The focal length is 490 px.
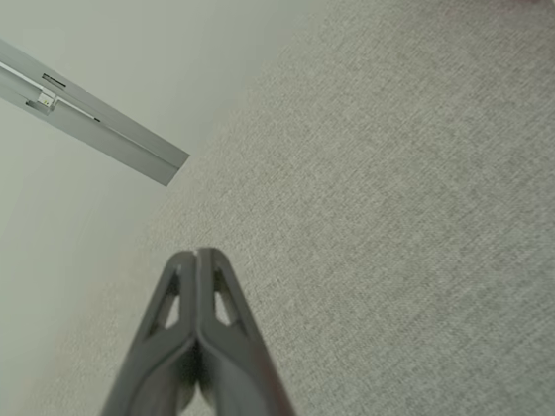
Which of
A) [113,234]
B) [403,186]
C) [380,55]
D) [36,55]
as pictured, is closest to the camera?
[403,186]

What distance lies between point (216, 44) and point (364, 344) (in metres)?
0.59

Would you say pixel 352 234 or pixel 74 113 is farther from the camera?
pixel 74 113

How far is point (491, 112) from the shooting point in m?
0.21

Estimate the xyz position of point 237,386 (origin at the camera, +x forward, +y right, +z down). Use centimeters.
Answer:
(7.0, -0.6, 2.6)

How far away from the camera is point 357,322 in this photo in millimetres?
207

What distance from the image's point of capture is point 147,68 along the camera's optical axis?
27.30 inches

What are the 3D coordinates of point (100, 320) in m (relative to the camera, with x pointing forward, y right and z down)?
(0.416, -0.157, 0.101)

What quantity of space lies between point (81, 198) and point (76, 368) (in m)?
0.44

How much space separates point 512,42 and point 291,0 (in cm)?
52.5

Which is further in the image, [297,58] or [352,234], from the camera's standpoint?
[297,58]

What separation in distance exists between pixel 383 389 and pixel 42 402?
1.261ft

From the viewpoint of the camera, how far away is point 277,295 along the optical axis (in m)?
0.25

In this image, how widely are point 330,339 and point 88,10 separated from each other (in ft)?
1.95

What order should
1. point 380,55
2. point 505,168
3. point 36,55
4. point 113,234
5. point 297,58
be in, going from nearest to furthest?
point 505,168, point 380,55, point 297,58, point 36,55, point 113,234

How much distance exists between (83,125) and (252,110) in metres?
0.43

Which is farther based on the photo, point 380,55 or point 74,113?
point 74,113

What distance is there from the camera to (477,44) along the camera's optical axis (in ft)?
0.76

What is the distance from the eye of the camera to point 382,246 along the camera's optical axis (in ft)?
0.71

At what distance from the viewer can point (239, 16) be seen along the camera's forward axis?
0.69 m

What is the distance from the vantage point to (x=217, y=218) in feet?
1.08

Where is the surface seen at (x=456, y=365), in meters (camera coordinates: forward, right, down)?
(0.172, 0.058, 0.052)

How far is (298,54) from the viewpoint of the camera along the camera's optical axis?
365mm
